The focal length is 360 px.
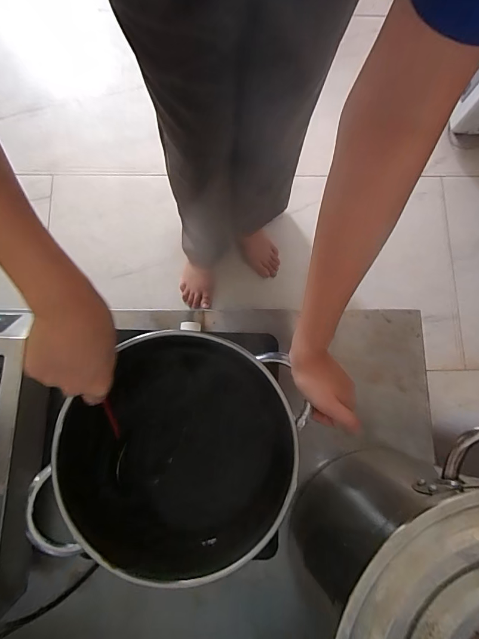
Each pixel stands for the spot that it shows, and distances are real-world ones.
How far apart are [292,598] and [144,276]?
794 mm

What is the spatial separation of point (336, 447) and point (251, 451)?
16.7cm

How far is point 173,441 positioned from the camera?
19.71 inches

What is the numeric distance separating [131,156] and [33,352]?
1041 mm

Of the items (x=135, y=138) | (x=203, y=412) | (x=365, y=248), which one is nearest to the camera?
(x=365, y=248)

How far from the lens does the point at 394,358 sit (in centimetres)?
60.0

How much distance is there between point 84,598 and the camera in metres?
0.55

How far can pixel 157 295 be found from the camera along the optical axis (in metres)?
1.00

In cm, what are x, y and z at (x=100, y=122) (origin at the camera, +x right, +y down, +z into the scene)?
(-44.0, -62.1, 112.9)

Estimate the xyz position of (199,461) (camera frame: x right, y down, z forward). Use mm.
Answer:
(-56, 197, 497)

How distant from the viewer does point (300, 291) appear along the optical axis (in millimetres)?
1003

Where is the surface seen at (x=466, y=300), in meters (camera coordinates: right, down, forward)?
(0.652, -0.056, 1.030)

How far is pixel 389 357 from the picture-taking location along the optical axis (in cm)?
60.1

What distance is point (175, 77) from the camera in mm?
447

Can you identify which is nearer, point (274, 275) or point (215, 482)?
point (215, 482)

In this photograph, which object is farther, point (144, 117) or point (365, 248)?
point (144, 117)

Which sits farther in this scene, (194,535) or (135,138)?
(135,138)

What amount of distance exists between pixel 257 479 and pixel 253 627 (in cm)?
27.3

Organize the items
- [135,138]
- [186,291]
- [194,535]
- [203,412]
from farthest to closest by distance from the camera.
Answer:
[135,138] > [186,291] > [203,412] > [194,535]

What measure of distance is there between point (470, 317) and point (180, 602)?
3.232ft

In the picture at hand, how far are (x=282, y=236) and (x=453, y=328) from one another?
545mm

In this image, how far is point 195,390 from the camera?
53.2 cm

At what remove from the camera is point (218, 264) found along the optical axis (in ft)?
3.27
